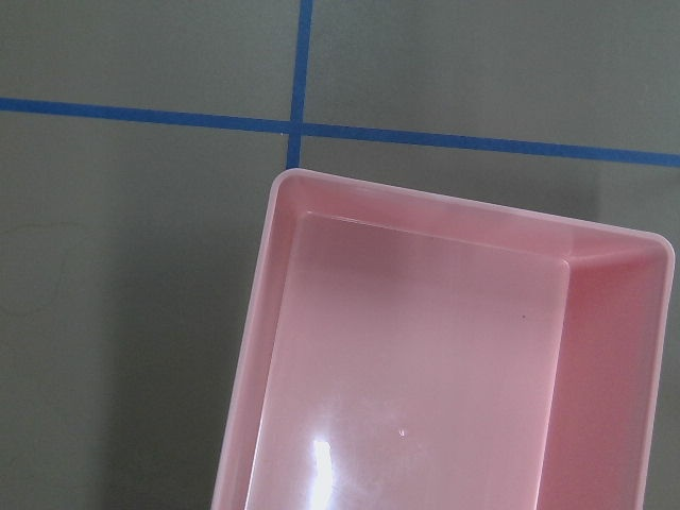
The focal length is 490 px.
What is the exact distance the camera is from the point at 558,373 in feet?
1.27

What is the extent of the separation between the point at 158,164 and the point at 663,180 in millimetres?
411

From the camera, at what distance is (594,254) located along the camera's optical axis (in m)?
0.36

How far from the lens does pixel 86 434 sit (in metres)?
0.37

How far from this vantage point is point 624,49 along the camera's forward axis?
1.347 ft

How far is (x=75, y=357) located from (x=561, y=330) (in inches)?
14.97

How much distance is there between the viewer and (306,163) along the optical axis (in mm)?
394

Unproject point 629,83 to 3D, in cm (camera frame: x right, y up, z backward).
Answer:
(24.1, 14.2, -40.9)

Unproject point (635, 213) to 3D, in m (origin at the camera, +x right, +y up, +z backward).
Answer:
(0.241, 0.033, -0.401)

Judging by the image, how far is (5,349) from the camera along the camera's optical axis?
1.231ft

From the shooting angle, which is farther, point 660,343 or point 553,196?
point 553,196

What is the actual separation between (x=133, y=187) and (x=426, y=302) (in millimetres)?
248

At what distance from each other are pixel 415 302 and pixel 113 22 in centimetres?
33.0

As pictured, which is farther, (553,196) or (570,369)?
(553,196)

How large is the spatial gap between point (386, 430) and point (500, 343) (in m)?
0.11

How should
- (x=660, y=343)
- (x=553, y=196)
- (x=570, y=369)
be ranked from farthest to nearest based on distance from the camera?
(x=553, y=196)
(x=570, y=369)
(x=660, y=343)

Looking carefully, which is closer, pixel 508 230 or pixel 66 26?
pixel 508 230

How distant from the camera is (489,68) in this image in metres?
0.40

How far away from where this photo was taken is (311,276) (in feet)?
1.27

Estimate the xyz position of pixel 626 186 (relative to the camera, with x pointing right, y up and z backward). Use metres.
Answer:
(0.234, 0.055, -0.403)

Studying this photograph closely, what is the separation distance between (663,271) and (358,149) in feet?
0.75

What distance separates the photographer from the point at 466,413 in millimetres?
383

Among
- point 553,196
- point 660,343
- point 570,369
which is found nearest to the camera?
point 660,343
